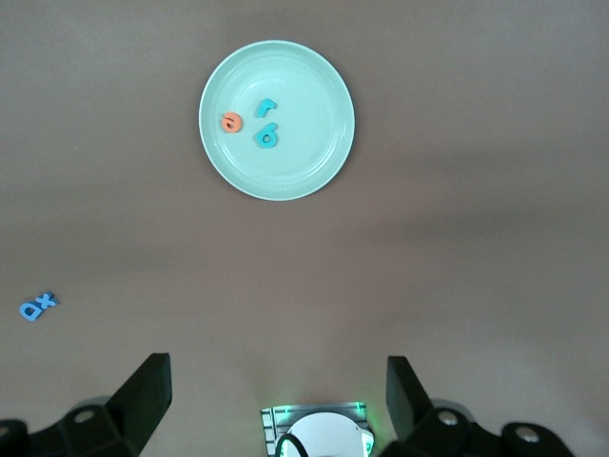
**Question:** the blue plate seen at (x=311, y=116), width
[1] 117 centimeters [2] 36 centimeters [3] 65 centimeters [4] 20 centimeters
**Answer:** 4

